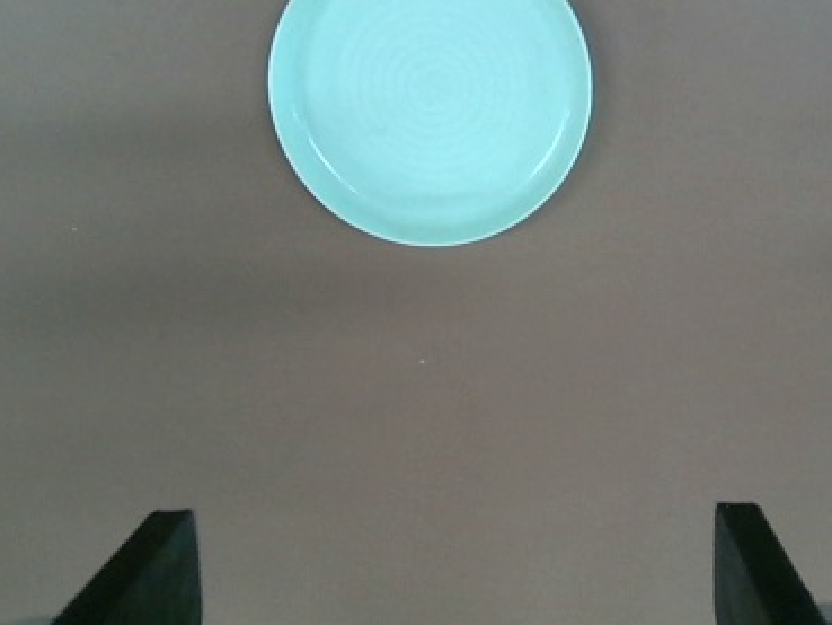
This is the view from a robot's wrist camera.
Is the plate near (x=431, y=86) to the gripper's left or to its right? left
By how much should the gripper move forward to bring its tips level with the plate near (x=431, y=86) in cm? ~36.1 centimeters
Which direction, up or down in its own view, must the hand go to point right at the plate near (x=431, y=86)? up
